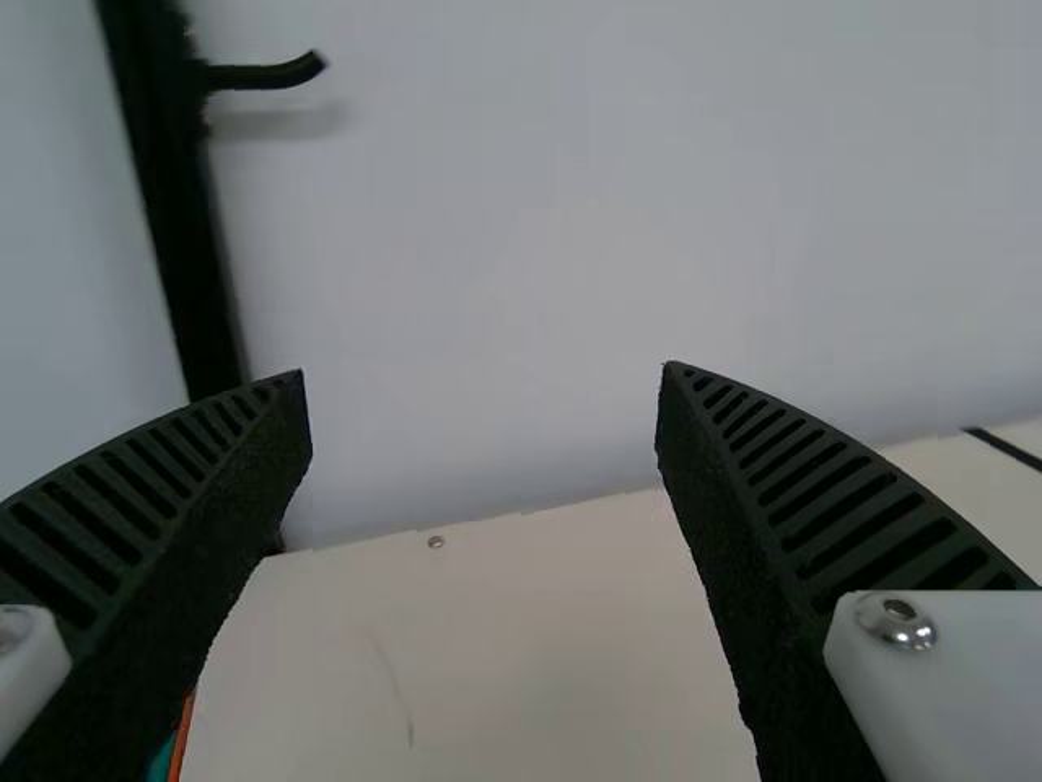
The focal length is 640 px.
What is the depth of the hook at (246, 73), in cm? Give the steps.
Physical size ≈ 9.1 cm
Edges: (197, 78), (327, 67)
Apparent size = √((327 − 197)² + (78 − 67)²) = 130 px
Depth = focal length × physical size / apparent size = 640 × 9.1 / 130 = 44.8 cm
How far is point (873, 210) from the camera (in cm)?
63.2
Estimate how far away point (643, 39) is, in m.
0.535
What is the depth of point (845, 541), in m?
0.082
